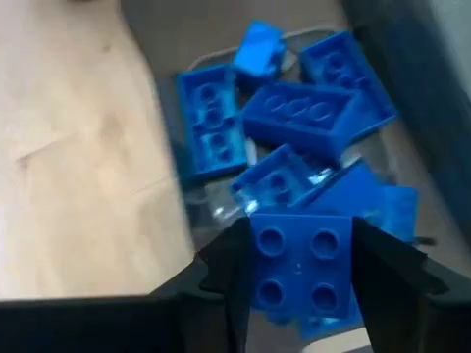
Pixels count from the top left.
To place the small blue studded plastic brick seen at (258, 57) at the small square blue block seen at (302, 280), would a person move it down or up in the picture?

Down

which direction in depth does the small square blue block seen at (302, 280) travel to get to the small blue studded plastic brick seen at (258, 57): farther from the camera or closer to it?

Farther

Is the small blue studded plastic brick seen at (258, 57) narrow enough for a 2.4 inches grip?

Yep

